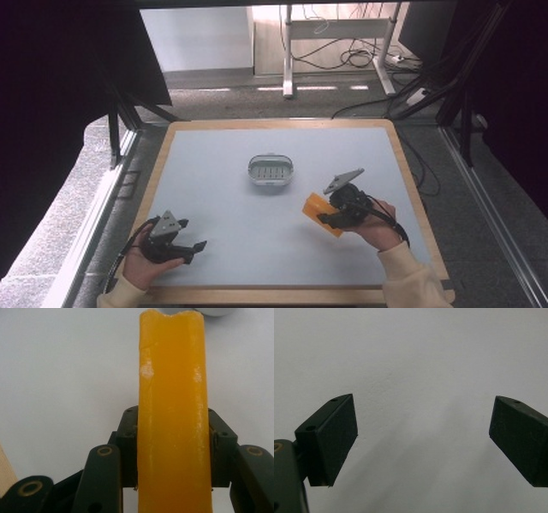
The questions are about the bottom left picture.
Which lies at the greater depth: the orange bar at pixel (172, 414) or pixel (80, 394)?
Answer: pixel (80, 394)
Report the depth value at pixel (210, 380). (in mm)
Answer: 204mm
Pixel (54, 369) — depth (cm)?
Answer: 22.4cm
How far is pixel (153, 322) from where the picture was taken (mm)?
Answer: 87mm
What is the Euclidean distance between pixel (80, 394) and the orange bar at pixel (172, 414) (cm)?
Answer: 15.6cm
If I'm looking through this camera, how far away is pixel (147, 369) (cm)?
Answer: 8.4cm
